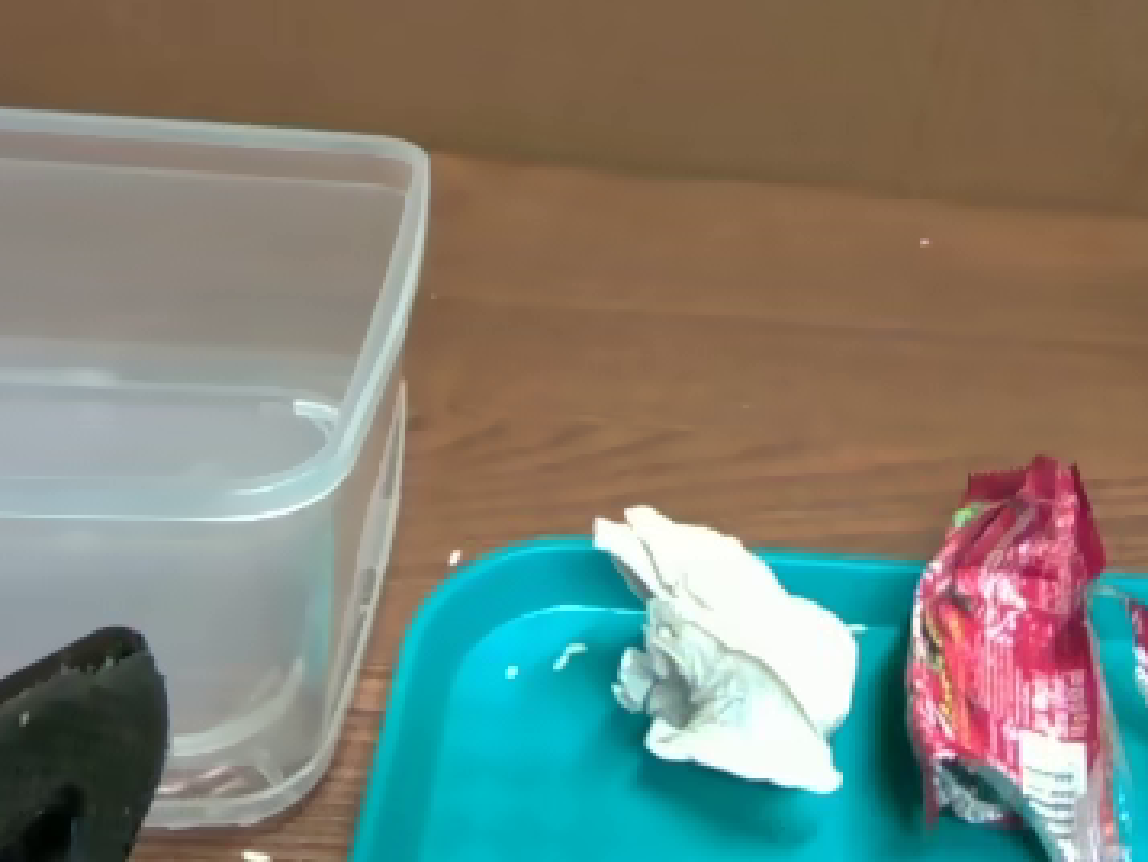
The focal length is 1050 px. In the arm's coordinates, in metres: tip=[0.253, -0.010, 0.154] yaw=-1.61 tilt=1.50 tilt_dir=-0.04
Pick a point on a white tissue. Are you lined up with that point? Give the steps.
White tissue: pixel (738, 673)
Going straight down, the gripper lands: below the image
Error right in the image ≈ 0.035 m
Error up in the image ≈ 0.115 m
Image right, in the arm's axes = (cos(yaw), sin(yaw)) = (cos(-1.61), sin(-1.61)) = (-0.039, -0.999)
Image up, in the arm's axes = (-sin(yaw), cos(yaw)) = (0.999, -0.039)
Move = error right × image right + error up × image up = 0.035 × (-0.039, -0.999) + 0.115 × (0.999, -0.039) = (0.114, -0.039) m
New position = tip + move = (0.253, -0.010) + (0.114, -0.039) = (0.367, -0.049) m
Length of the move = √(0.114² + (-0.039)²) = 0.120 m
Lined up (within 0.02 m)? 0.120 ≥ 0.02, so no
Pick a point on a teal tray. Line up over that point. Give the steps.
Teal tray: pixel (522, 799)
Going straight down, the gripper lands: below the image
Error right in the image ≈ -0.016 m
Error up in the image ≈ 0.099 m
Image right, in the arm's axes = (cos(yaw), sin(yaw)) = (cos(-1.61), sin(-1.61)) = (-0.039, -0.999)
Image up, in the arm's axes = (-sin(yaw), cos(yaw)) = (0.999, -0.039)
Move = error right × image right + error up × image up = -0.016 × (-0.039, -0.999) + 0.099 × (0.999, -0.039) = (0.100, 0.012) m
New position = tip + move = (0.253, -0.010) + (0.100, 0.012) = (0.353, 0.002) m
Length of the move = √(0.100² + 0.012²) = 0.101 m
Lined up already (within 0.02 m)? 0.101 ≥ 0.02, so no
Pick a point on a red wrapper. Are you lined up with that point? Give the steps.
Red wrapper: pixel (1008, 712)
Going straight down, the gripper lands: below the image
Error right in the image ≈ 0.112 m
Error up in the image ≈ 0.126 m
Image right, in the arm's axes = (cos(yaw), sin(yaw)) = (cos(-1.61), sin(-1.61)) = (-0.039, -0.999)
Image up, in the arm's axes = (-sin(yaw), cos(yaw)) = (0.999, -0.039)
Move = error right × image right + error up × image up = 0.112 × (-0.039, -0.999) + 0.126 × (0.999, -0.039) = (0.122, -0.117) m
New position = tip + move = (0.253, -0.010) + (0.122, -0.117) = (0.375, -0.127) m
Length of the move = √(0.122² + (-0.117)²) = 0.169 m
Lined up (within 0.02 m)? 0.169 ≥ 0.02, so no
